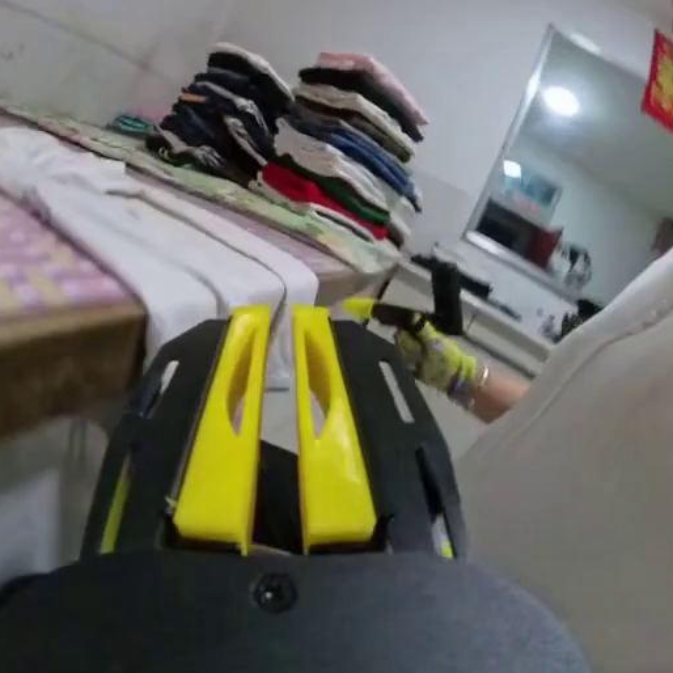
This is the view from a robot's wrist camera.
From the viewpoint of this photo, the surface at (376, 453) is 0.08 m away.
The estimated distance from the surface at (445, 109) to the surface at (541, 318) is 1.24 m.
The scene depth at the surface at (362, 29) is 1.76 m.
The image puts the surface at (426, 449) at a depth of 0.08 m.
